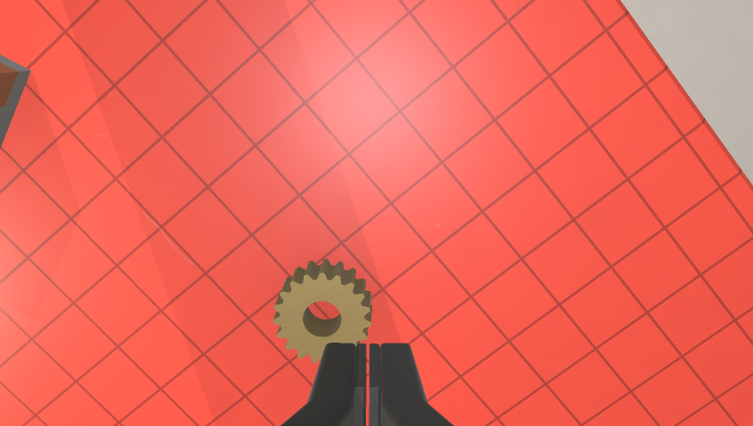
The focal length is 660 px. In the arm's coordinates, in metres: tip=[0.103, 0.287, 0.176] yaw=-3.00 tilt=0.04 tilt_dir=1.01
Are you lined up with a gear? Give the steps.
Gear: pixel (324, 288)
Going straight down, the gripper lands at: (375, 256)
Error right in the image: about -0.019 m
Error up in the image: about -0.007 m
Image right, in the arm's axes = (cos(yaw), sin(yaw)) = (cos(-3.00), sin(-3.00)) = (-0.990, -0.141)
Image up, in the arm's axes = (-sin(yaw), cos(yaw)) = (0.141, -0.990)
Move = error right * image right + error up * image up = -0.019 * (-0.990, -0.141) + (-0.007) * (0.141, -0.990) = (0.018, 0.010) m
Target = tip + move = (0.103, 0.287) + (0.018, 0.010) = (0.121, 0.297) m
Length of the move = sqrt(0.018^2 + 0.010^2) = 0.021 m
Lined up (within 0.02 m)? 0.021 >= 0.02, so no
